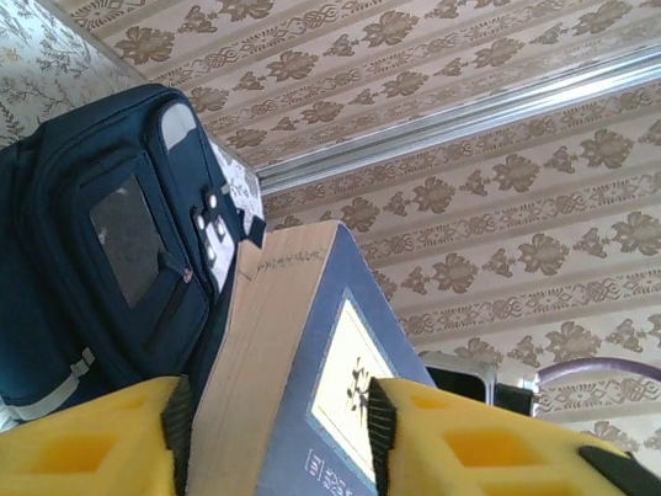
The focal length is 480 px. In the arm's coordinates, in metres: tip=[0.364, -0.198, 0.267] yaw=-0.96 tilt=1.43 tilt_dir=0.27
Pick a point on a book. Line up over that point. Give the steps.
Book: pixel (298, 384)
Spot straight below the gripper: (273, 401)
Error right in the image: about 0.005 m
Error up in the image: about 0.005 m
Image right, in the arm's axes = (cos(yaw), sin(yaw)) = (cos(-0.96), sin(-0.96)) = (0.574, -0.819)
Image up, in the arm's axes = (-sin(yaw), cos(yaw)) = (0.819, 0.574)
Move = error right * image right + error up * image up = 0.005 * (0.574, -0.819) + 0.005 * (0.819, 0.574) = (0.007, -0.001) m
Target = tip + move = (0.364, -0.198) + (0.007, -0.001) = (0.371, -0.199) m
Length of the move = sqrt(0.007^2 + (-0.001)^2) = 0.007 m
Lined up before moving (within 0.02 m)? 0.007 < 0.02, so yes
